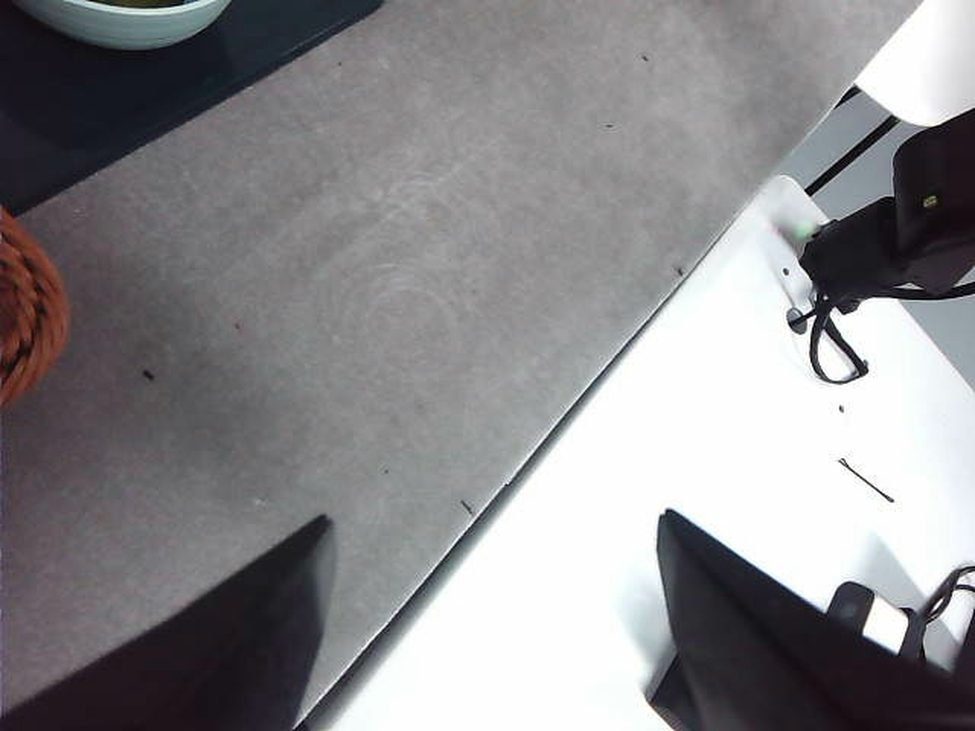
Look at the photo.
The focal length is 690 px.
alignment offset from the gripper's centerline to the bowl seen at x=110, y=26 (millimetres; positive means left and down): (+173, -105)
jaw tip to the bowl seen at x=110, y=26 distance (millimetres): 310
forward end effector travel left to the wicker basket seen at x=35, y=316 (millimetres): 119
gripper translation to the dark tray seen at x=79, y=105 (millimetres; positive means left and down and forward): (+191, -72, +230)
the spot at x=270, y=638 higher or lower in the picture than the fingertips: lower
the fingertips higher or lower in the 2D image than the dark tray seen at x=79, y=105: lower
